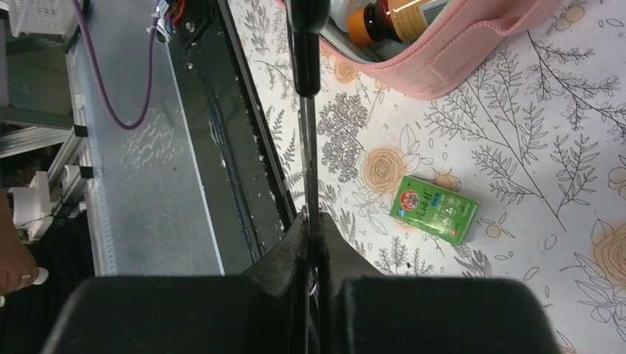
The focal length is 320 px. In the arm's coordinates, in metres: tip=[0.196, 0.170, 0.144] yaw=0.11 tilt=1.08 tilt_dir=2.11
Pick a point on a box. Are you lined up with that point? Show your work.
Box: at (429, 206)
Where the gripper would land if lowered straight down: (413, 210)
Gap right in the image ≈ 0.012 m
Gap up in the image ≈ 0.004 m
Image right, in the arm's axes = (cos(yaw), sin(yaw)) = (cos(0.11), sin(0.11)) = (0.994, 0.110)
Image up, in the arm's axes = (-sin(yaw), cos(yaw)) = (-0.110, 0.994)
Move = gap right * image right + gap up * image up = 0.012 * (0.994, 0.110) + 0.004 * (-0.110, 0.994) = (0.011, 0.005) m
Target = tip + move = (0.196, 0.170) + (0.011, 0.005) = (0.207, 0.175) m
Length of the move = sqrt(0.011^2 + 0.005^2) = 0.012 m
Lined up (within 0.02 m)? 0.012 < 0.02, so yes
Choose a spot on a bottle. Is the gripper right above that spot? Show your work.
Bottle: at (396, 20)
Where the gripper would land if lowered straight down: (413, 210)
Gap right in the image ≈ 0.003 m
Gap up in the image ≈ 0.136 m
Image right, in the arm's axes = (cos(yaw), sin(yaw)) = (cos(0.11), sin(0.11)) = (0.994, 0.110)
Image up, in the arm's axes = (-sin(yaw), cos(yaw)) = (-0.110, 0.994)
Move = gap right * image right + gap up * image up = 0.003 * (0.994, 0.110) + 0.136 * (-0.110, 0.994) = (-0.012, 0.136) m
Target = tip + move = (0.196, 0.170) + (-0.012, 0.136) = (0.184, 0.306) m
Length of the move = sqrt((-0.012)^2 + 0.136^2) = 0.137 m
Lined up (within 0.02 m)? 0.137 >= 0.02, so no
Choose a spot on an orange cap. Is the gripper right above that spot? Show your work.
Orange cap: at (362, 40)
Where the gripper would land if lowered straight down: (413, 210)
Gap right in the image ≈ -0.031 m
Gap up in the image ≈ 0.137 m
Image right, in the arm's axes = (cos(yaw), sin(yaw)) = (cos(0.11), sin(0.11)) = (0.994, 0.110)
Image up, in the arm's axes = (-sin(yaw), cos(yaw)) = (-0.110, 0.994)
Move = gap right * image right + gap up * image up = -0.031 * (0.994, 0.110) + 0.137 * (-0.110, 0.994) = (-0.046, 0.133) m
Target = tip + move = (0.196, 0.170) + (-0.046, 0.133) = (0.150, 0.303) m
Length of the move = sqrt((-0.046)^2 + 0.133^2) = 0.141 m
Lined up (within 0.02 m)? 0.141 >= 0.02, so no
